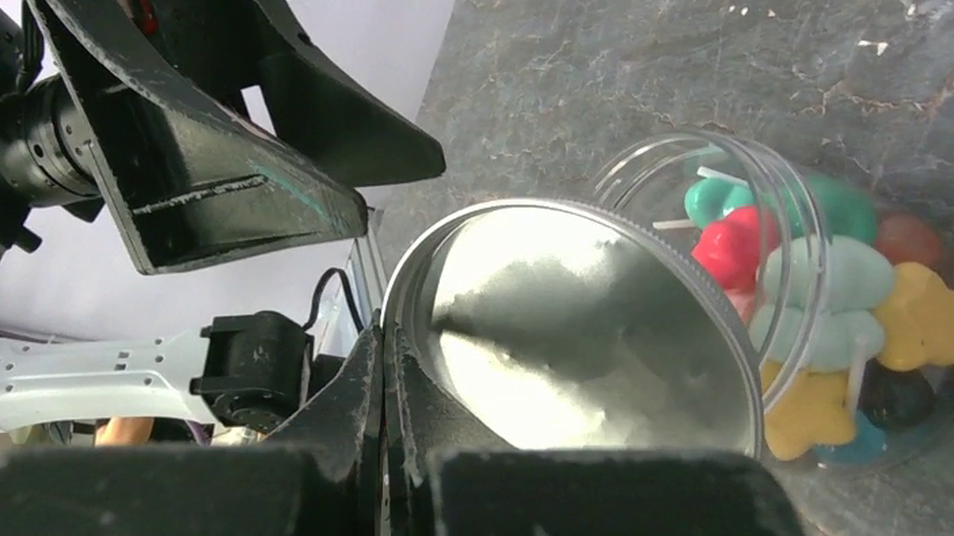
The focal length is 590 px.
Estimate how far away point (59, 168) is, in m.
0.248
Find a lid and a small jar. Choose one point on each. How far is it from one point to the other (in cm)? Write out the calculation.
Lid: at (573, 329), depth ≈ 13.3 cm
Small jar: at (840, 277), depth ≈ 12.1 cm
Offset across the image ≈ 5.4 cm
Depth offset = 13.3 - 12.1 = 1.2 cm
Total distance = sqrt(offset across the image^2 + depth offset^2) = sqrt(5.4^2 + 1.2^2) = 5.5 cm
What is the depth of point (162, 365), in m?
0.434
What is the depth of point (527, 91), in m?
0.374
